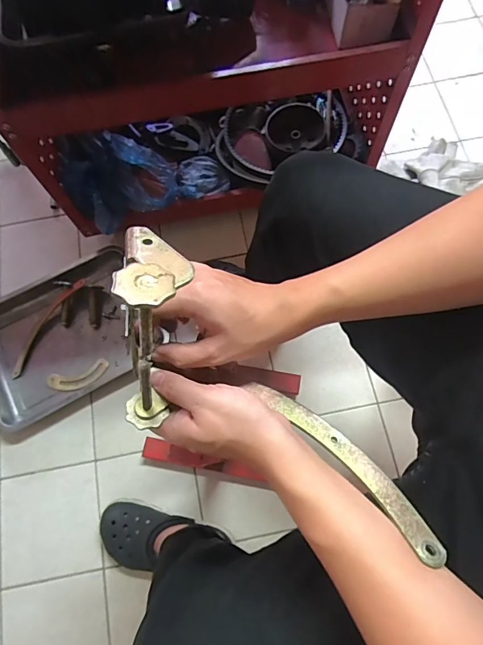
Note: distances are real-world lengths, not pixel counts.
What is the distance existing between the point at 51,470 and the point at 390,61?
0.940 meters

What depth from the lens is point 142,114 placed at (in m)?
0.628

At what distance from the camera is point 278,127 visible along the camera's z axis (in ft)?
2.878

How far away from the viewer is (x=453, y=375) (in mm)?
374

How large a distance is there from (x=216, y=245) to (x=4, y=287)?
0.489 metres

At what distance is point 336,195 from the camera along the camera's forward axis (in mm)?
401

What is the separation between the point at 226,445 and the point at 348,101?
2.900 ft

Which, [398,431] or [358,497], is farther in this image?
[398,431]

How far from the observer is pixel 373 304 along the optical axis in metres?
0.324

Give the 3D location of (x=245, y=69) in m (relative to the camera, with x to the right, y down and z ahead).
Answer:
(0.005, -0.368, 0.591)

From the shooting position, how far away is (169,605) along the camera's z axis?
0.352 metres

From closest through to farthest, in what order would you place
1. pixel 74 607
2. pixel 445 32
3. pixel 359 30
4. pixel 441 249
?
pixel 441 249, pixel 359 30, pixel 74 607, pixel 445 32

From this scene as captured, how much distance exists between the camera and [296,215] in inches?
16.90

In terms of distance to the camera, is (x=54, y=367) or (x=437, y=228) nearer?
(x=437, y=228)

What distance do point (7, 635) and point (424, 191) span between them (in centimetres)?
97.5

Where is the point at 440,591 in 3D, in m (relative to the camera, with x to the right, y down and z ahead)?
(0.120, 0.162, 0.245)

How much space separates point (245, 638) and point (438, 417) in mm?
244

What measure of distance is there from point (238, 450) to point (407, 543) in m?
0.125

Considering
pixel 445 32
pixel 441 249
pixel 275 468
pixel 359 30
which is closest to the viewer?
pixel 275 468

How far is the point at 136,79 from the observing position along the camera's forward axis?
66.6cm

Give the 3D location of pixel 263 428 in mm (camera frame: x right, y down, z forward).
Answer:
(16, 74, 287)

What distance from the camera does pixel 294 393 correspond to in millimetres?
846

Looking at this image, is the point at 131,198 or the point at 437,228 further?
the point at 131,198
